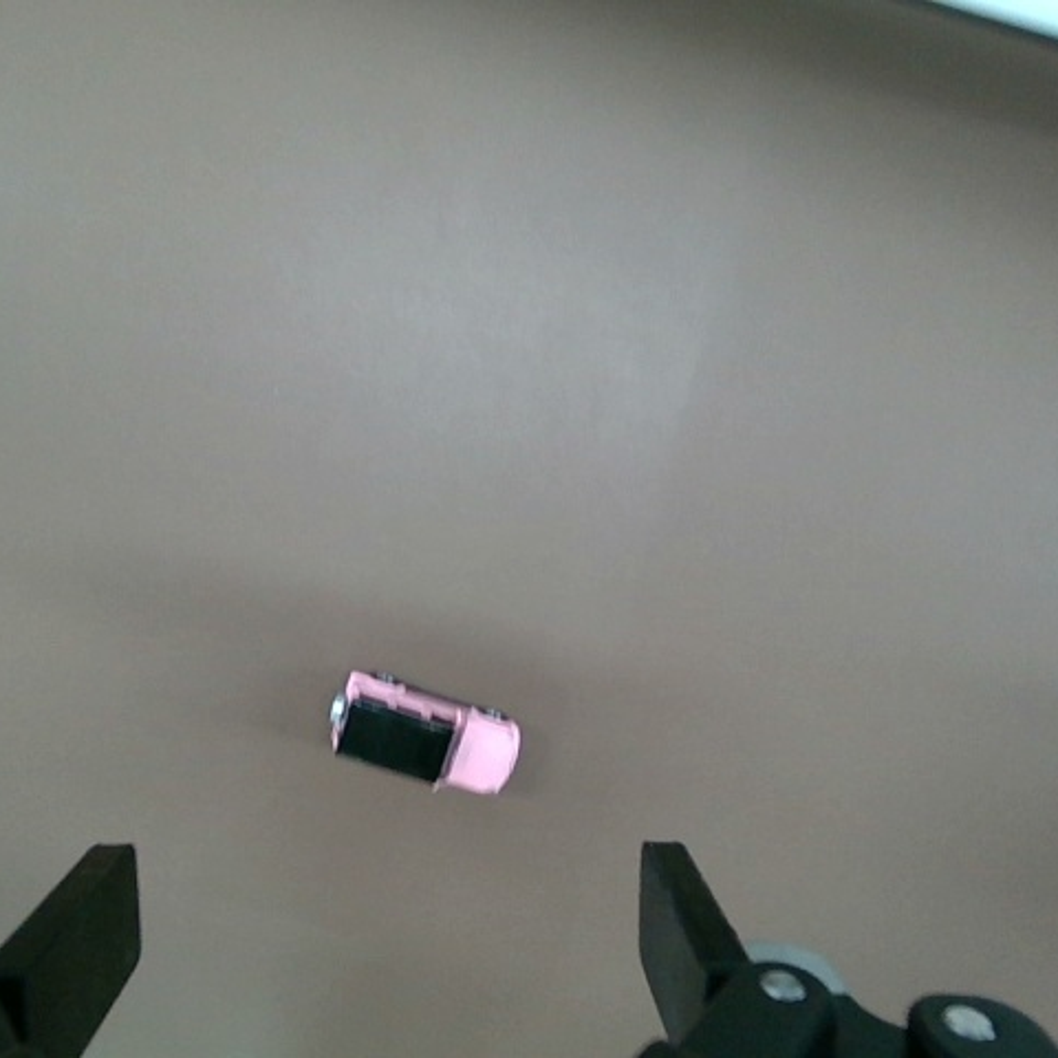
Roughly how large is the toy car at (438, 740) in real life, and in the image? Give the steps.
True span ≈ 13.1 cm
Opposite edges: (332, 705), (514, 765)
Apparent span = √((514 - 332)² + (765 - 705)²) = 192 px
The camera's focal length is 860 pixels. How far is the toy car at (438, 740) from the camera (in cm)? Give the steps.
Depth = focal length × true span / apparent span = 860 × 13.1 / 192 = 58.7 cm
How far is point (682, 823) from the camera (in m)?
0.620
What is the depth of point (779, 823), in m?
0.620
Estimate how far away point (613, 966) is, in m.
0.632
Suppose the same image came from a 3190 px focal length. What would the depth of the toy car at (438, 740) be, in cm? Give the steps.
Depth = focal length × true span / apparent span = 3190 × 13.1 / 192 = 217.7 cm
